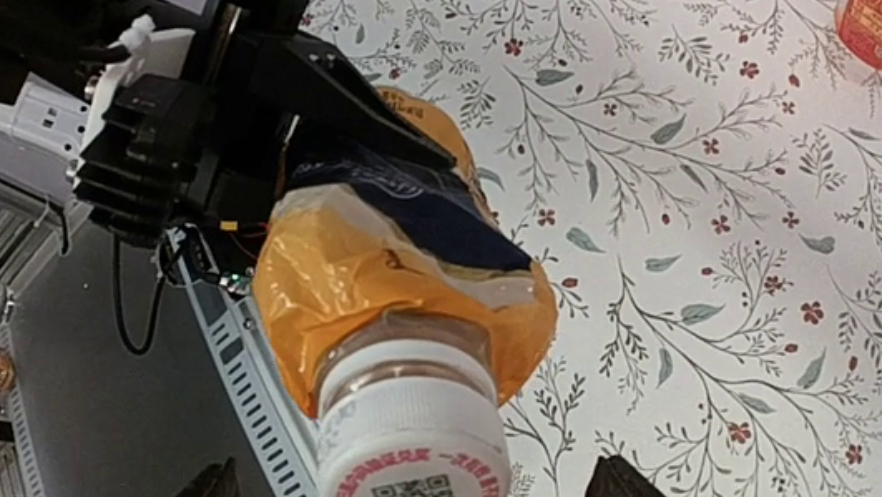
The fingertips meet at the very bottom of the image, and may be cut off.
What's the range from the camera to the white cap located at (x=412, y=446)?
approximately 2.8 inches
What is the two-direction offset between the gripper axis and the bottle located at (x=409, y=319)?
0.0 inches left; 1.2 inches up
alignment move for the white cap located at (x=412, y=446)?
0.0 inches left; 1.1 inches up
